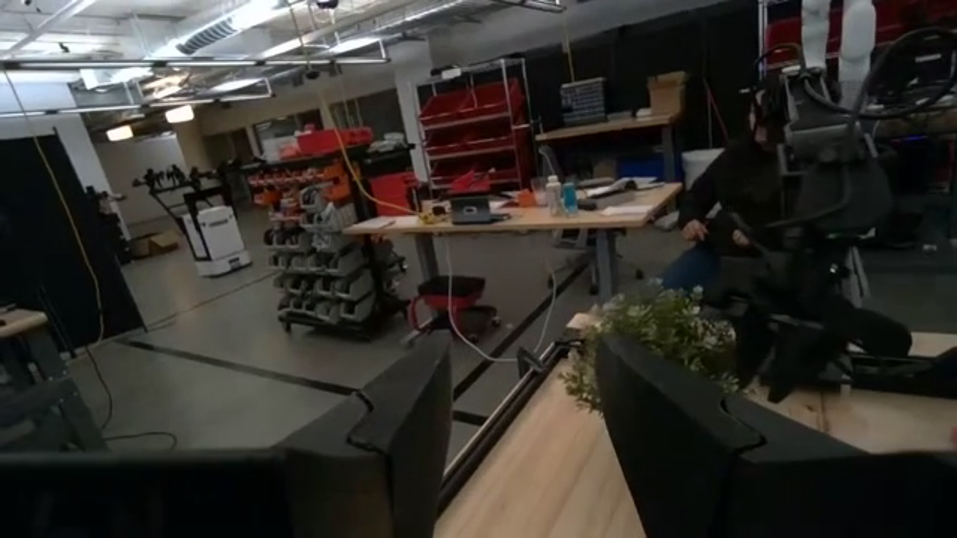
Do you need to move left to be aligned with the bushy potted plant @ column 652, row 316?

No.

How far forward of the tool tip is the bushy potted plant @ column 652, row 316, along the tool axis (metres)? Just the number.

0.378

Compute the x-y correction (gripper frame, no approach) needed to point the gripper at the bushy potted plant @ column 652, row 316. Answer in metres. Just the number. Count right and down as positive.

[0.172, 0.165]

